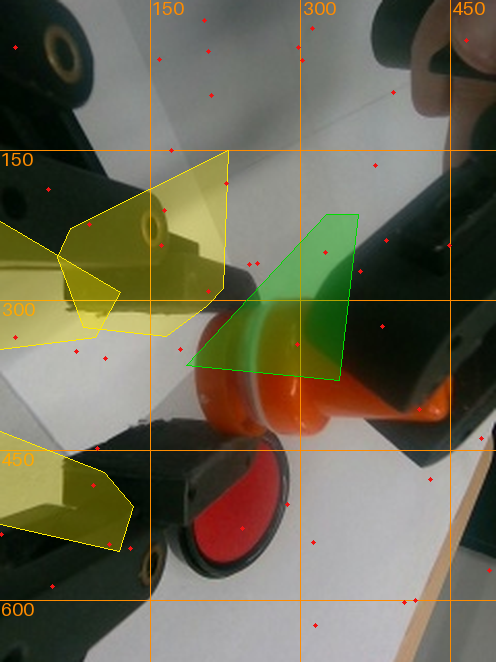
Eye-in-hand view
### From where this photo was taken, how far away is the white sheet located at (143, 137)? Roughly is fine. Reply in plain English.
About 17 cm from the camera.

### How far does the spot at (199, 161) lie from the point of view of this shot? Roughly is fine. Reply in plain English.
Roughly 19 cm.

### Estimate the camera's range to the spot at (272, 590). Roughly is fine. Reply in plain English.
24 cm, roughly.

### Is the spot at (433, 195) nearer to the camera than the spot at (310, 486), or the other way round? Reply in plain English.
That would be the spot at (433, 195).

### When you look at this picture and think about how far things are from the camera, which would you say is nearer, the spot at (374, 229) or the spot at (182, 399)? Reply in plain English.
The spot at (182, 399) sits closer.

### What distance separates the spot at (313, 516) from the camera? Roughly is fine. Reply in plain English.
The depth is 27 cm.

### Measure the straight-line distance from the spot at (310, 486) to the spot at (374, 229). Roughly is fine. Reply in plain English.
Somewhere around 17 cm.

